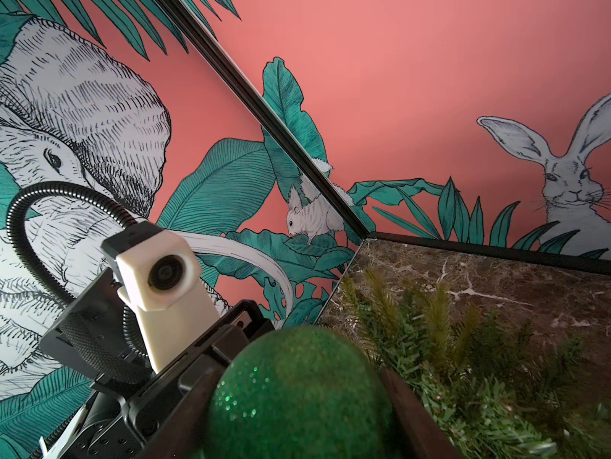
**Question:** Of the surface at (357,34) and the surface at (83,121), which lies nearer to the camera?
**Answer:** surface at (357,34)

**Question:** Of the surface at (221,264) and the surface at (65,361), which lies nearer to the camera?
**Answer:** surface at (65,361)

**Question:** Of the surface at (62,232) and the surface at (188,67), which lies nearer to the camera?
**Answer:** surface at (62,232)

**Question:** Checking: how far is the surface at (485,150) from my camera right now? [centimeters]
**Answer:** 43.6

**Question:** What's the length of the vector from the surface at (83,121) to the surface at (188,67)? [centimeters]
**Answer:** 25.4

